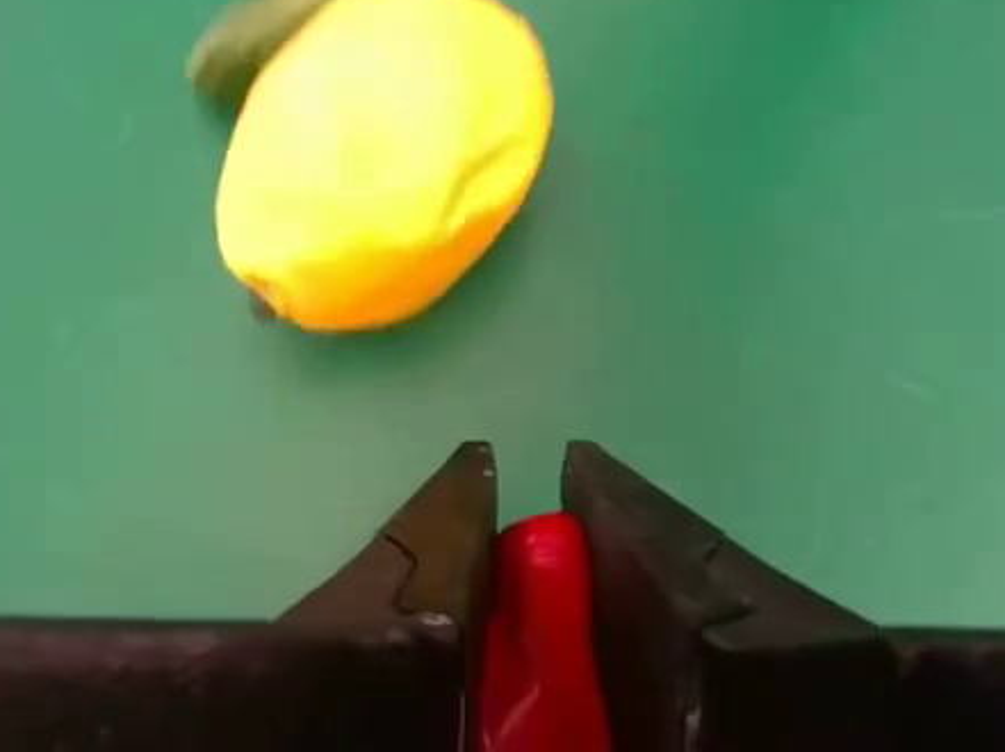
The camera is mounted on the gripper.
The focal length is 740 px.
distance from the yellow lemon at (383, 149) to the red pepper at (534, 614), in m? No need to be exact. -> 0.07
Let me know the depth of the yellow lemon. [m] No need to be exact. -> 0.11
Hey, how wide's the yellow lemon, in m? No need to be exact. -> 0.06
